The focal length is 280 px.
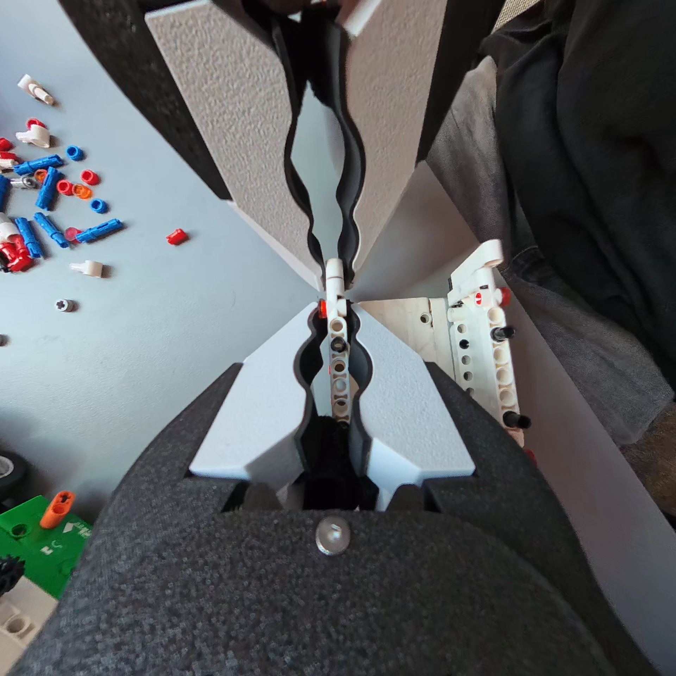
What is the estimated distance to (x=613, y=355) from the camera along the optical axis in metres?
0.310

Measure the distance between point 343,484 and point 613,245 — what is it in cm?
28.1

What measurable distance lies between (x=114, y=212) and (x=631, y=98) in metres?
0.313

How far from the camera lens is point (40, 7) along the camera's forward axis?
0.551ft

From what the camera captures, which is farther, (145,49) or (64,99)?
(64,99)

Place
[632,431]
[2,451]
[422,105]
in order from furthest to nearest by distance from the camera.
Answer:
[632,431] > [2,451] > [422,105]

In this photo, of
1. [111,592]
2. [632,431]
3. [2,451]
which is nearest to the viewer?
[111,592]

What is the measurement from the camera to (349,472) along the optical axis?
3.56 inches

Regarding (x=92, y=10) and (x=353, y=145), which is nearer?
(x=92, y=10)

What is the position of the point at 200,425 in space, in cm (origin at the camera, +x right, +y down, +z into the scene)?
(-3.6, 2.3, 7.4)

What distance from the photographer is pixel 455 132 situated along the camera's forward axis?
0.996ft

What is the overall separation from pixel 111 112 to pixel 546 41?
0.358 m

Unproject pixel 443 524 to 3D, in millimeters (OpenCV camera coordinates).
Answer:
(19, 34, 51)

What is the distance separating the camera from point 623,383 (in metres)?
0.312

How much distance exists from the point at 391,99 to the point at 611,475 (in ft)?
0.704

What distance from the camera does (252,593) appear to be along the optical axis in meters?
0.043

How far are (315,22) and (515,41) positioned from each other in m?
0.368

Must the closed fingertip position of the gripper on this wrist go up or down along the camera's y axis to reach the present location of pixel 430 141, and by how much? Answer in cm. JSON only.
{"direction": "up", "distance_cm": 4.6}

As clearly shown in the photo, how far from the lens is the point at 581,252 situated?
0.245 meters

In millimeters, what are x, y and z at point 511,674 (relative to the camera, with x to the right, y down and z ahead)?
(22, 44, 37)

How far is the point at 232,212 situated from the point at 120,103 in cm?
9.3

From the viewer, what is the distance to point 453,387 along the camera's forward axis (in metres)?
0.086

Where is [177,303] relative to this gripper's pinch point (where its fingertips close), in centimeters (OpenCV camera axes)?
(-9.2, -0.6, 1.1)

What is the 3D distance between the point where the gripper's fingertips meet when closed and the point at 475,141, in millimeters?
283

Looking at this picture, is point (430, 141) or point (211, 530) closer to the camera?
point (211, 530)

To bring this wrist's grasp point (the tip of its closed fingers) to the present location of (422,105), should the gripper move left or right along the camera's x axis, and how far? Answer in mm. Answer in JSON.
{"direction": "right", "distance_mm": 23}

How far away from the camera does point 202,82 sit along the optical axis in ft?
0.213
